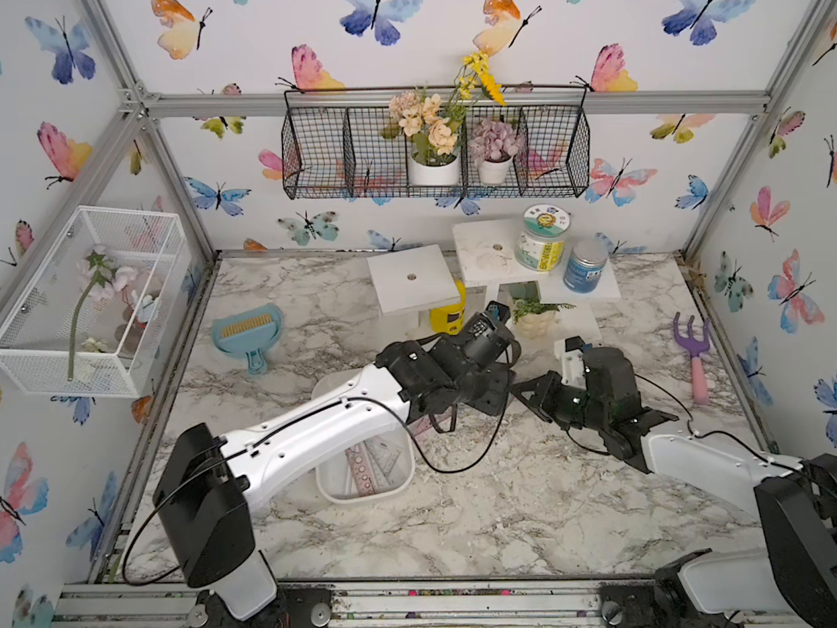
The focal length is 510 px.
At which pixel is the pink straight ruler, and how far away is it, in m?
(361, 463), 0.904 m
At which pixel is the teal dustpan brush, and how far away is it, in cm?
(246, 334), 106.4 cm
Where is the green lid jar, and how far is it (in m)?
(540, 244), 0.841 m
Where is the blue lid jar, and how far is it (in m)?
(582, 272), 0.904 m
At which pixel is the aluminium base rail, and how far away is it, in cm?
(455, 615), 76.3 cm
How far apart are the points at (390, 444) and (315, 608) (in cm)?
27.8
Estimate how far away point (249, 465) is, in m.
0.442
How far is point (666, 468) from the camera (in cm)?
61.8
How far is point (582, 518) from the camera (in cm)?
85.0
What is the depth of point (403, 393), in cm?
51.9
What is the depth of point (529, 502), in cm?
86.6
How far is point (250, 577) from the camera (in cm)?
57.6
